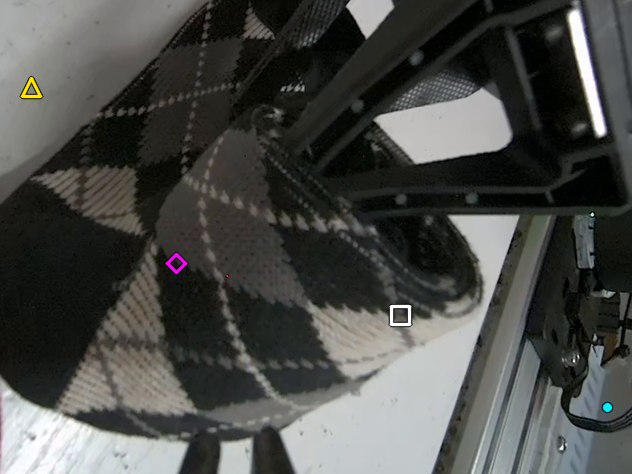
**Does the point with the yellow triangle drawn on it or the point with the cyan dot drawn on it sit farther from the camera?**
point with the cyan dot drawn on it

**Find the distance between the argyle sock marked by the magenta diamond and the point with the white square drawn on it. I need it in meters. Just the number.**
0.046

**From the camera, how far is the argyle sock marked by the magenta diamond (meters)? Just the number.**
0.111

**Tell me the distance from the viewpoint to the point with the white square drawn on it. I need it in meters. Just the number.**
0.105

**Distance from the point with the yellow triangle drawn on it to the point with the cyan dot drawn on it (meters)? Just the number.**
0.453

